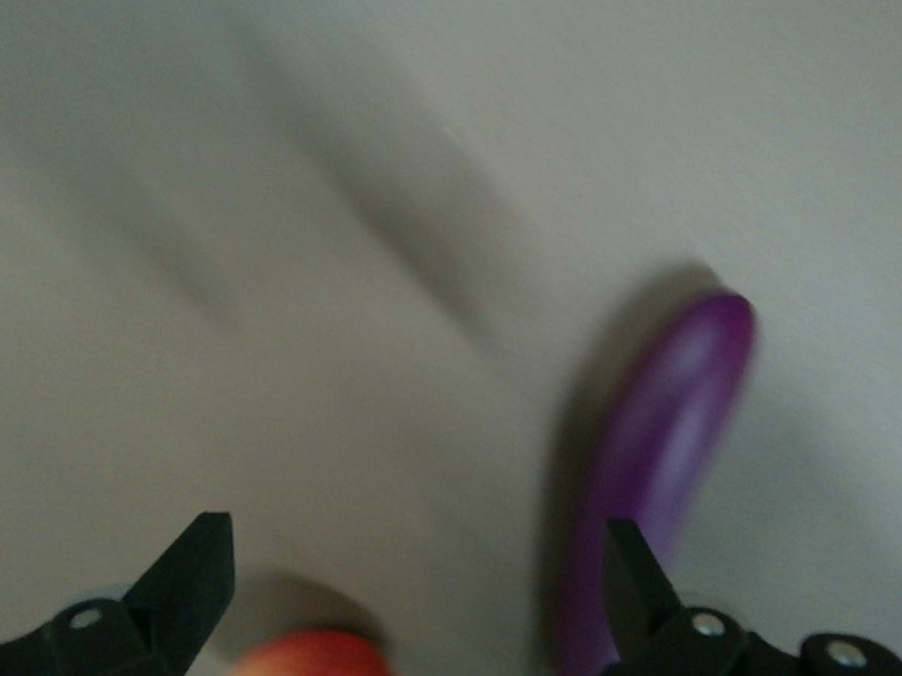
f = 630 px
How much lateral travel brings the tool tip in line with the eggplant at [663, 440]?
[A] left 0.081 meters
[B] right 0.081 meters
B
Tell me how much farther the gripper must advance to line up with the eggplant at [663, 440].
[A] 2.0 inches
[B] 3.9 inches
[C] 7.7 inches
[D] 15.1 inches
A
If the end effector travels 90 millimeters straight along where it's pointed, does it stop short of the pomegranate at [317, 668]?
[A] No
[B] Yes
A
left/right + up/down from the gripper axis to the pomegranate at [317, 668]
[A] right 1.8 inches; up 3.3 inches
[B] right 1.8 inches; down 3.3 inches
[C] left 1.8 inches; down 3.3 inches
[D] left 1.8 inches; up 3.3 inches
C
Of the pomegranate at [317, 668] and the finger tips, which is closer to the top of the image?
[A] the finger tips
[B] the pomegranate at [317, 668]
A
